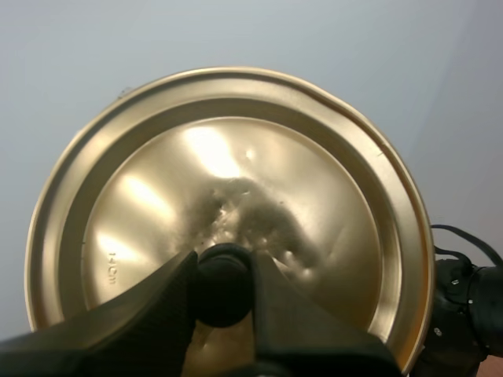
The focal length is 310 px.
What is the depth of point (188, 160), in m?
0.14
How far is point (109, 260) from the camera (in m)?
0.14
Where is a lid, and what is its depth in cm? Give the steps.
Pixel: (248, 157)
Opposite edges: (44, 187), (429, 231)
Apparent size = √((429 − 44)² + (231 − 187)²) = 388 px
Actual size ≈ 16.5 cm
Depth = focal length × actual size / apparent size = 310 × 16.5 / 388 = 13.2 cm
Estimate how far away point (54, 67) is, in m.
0.37
